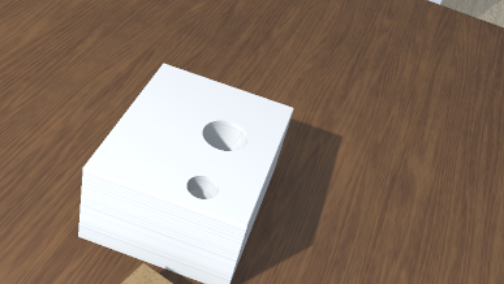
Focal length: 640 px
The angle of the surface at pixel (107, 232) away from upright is 0 deg.
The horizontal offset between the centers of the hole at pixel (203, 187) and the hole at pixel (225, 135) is 0.067 m.
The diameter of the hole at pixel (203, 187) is 0.025 m.
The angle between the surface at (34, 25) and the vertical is 90 deg.
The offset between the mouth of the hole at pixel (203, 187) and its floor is 0.016 m.
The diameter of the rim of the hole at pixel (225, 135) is 0.040 m.
